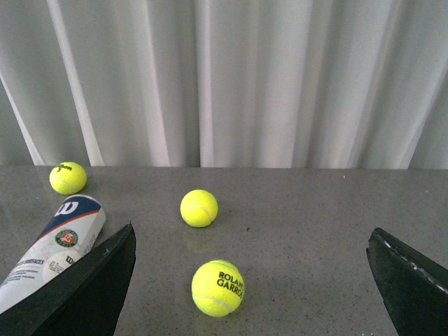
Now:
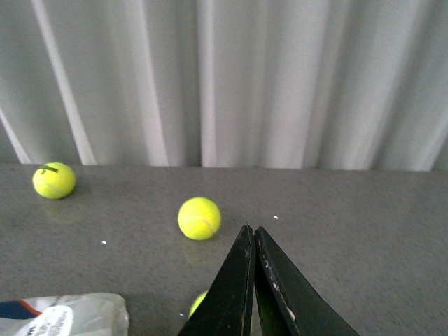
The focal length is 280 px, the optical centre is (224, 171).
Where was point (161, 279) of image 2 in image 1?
[166, 259]
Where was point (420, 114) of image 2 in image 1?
[396, 117]
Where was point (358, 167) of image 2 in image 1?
[342, 166]
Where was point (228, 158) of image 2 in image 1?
[224, 159]
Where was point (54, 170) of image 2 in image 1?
[69, 168]
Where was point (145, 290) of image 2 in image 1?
[153, 268]
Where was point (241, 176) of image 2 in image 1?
[237, 174]
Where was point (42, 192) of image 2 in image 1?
[57, 188]
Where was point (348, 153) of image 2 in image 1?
[333, 153]
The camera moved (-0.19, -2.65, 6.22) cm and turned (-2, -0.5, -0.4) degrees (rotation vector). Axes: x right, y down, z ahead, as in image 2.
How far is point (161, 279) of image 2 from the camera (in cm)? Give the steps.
In image 1: (166, 259)
Lens distortion: small
With the camera's turn undone = (166, 259) rotated by (2, 0.5, 0.4) degrees = (169, 248)
Disparity in y = 248 - 279 = -31 px
Pixels from centre = 248 - 171 = 77 px
Depth = (focal length × move down - pixels from centre × move ahead) / disparity = (280 × (-2.65) - 77 × 6.22) / (-31) = (-742 - 478.94) / (-31) = -1220.94 / (-31) = 39.4 cm
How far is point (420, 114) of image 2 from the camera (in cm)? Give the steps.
In image 1: (396, 117)
Lens distortion: small
With the camera's turn undone = (396, 117) rotated by (2, 0.5, 0.4) degrees = (401, 108)
Disparity in x = 401 - 420 = -19 px
Pixels from centre = 401 - 224 = 177 px
Depth = (focal length × move right - pixels from centre × move ahead) / disparity = (280 × (-0.19) - 177 × 6.22) / (-19) = (-53.2 - 1100.94) / (-19) = -1154.14 / (-19) = 60.7 cm
